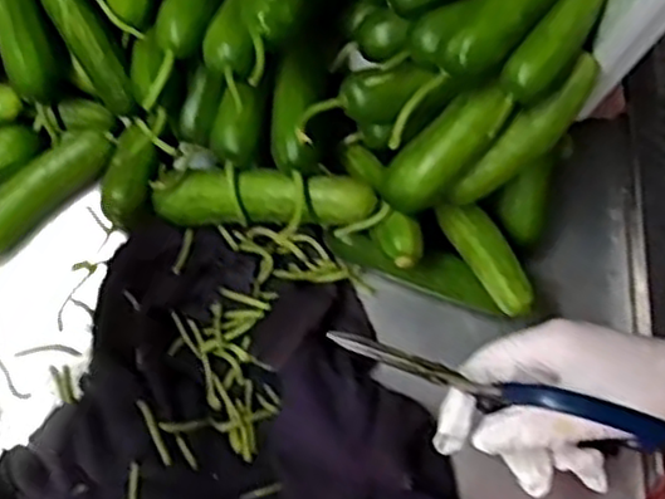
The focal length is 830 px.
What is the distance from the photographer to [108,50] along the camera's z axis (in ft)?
1.682

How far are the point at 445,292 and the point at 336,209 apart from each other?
9.1 centimetres

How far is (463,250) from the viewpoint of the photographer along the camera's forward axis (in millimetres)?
513

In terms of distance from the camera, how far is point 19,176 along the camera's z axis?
1.705 ft

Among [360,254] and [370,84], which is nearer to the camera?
[370,84]

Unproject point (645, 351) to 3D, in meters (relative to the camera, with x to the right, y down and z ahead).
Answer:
(0.153, 0.049, 0.427)

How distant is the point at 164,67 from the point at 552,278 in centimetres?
27.9

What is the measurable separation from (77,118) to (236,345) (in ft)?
0.612

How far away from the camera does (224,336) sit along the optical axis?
20.33 inches

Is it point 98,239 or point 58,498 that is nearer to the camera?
point 58,498

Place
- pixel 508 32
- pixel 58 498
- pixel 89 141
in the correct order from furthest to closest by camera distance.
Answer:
pixel 89 141, pixel 58 498, pixel 508 32

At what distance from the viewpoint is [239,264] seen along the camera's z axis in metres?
0.521

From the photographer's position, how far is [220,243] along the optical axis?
530mm

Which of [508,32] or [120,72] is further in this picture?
[120,72]

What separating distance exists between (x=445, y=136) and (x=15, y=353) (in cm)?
29.9

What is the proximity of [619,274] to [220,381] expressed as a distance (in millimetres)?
264

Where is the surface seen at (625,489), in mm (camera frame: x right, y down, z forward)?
(178, 146, 538)

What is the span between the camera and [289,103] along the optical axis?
1.585 feet

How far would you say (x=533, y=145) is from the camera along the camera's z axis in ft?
1.551

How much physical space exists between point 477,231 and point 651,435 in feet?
0.497

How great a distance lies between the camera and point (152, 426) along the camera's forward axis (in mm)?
495

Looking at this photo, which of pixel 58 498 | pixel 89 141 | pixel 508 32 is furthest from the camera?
pixel 89 141

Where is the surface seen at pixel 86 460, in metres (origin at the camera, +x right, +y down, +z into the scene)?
(-0.145, 0.124, 0.489)
